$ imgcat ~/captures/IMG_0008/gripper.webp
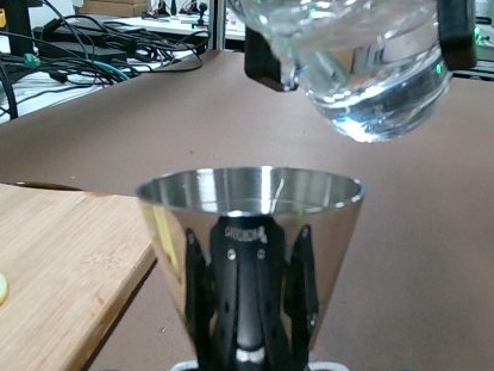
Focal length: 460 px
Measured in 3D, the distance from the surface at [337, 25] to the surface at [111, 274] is 19.9 cm.
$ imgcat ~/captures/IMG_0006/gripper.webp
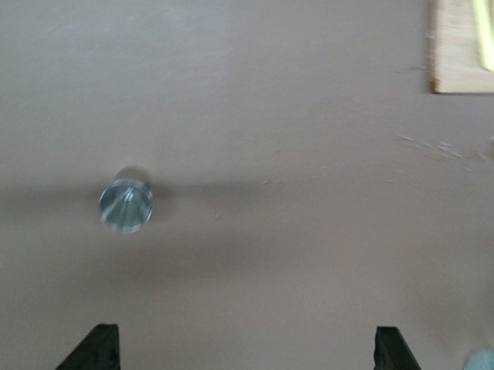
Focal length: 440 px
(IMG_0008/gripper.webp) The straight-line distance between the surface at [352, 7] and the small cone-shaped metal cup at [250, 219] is 10.9 cm.
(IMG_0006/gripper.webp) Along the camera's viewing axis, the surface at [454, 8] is 54.2 cm out.
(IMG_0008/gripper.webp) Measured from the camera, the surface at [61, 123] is 61.2 cm away.
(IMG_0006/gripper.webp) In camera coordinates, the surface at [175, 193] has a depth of 53.5 cm.
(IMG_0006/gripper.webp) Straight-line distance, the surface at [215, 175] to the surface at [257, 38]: 17.4 cm.
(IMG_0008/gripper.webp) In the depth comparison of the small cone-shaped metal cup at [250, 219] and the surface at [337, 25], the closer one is the small cone-shaped metal cup at [250, 219].
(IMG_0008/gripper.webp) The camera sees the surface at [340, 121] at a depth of 19.6 cm.
